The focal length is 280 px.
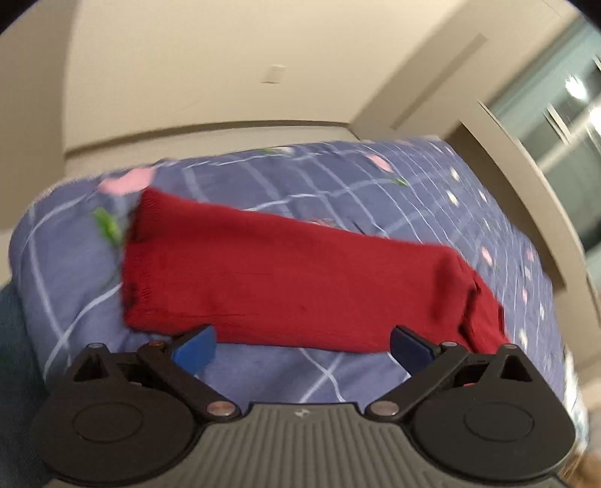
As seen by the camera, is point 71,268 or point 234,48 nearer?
point 71,268

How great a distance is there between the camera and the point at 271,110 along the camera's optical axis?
1.238 meters

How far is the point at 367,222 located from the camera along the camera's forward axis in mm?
300

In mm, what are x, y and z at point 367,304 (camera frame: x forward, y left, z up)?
(229, -55, -38)

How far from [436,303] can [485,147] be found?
63.81 inches

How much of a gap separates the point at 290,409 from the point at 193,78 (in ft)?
3.529

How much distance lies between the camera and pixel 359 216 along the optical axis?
0.299m

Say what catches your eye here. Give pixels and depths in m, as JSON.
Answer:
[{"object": "outstretched sleeve", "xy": [286, 278], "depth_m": 0.194}]

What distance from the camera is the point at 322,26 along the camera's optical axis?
86.9 cm

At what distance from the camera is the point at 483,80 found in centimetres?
115.9

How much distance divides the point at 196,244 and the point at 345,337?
12.1cm

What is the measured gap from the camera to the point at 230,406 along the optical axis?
0.198ft

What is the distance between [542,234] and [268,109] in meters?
1.785

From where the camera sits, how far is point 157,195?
5.53 inches

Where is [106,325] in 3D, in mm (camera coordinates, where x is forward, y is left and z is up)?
(112, 99, -33)

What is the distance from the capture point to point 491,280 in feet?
1.573

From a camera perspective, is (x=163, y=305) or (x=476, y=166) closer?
(x=163, y=305)

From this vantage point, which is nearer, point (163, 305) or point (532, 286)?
point (163, 305)
